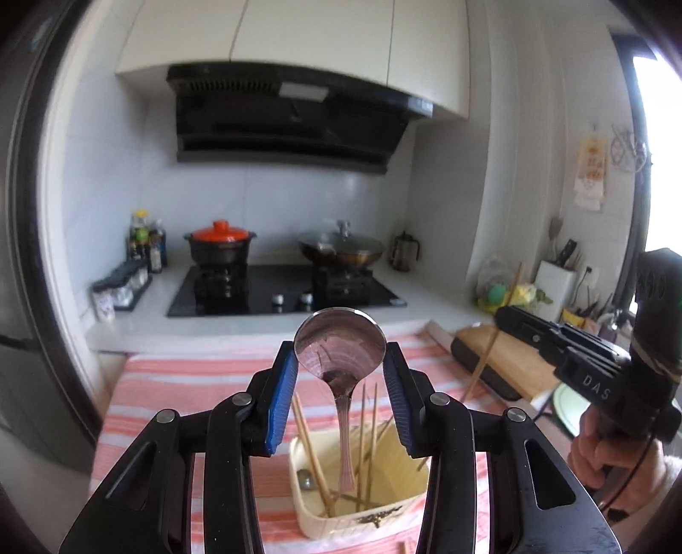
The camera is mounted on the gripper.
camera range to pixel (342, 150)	97.9 centimetres.
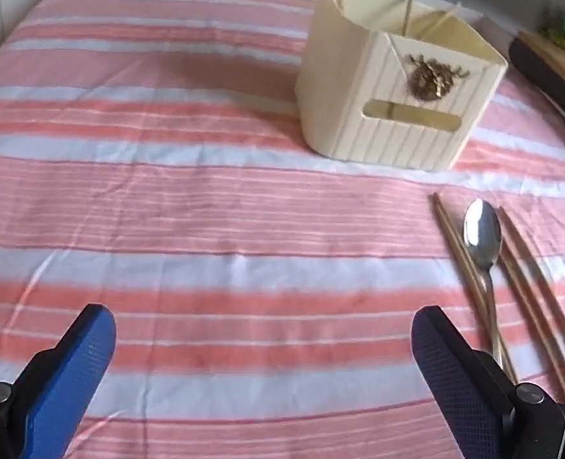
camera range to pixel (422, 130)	32.8 centimetres.
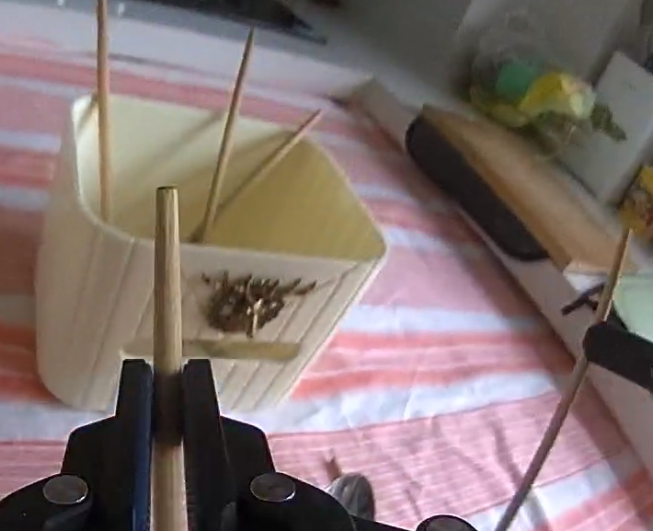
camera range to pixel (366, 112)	83.9 centimetres.
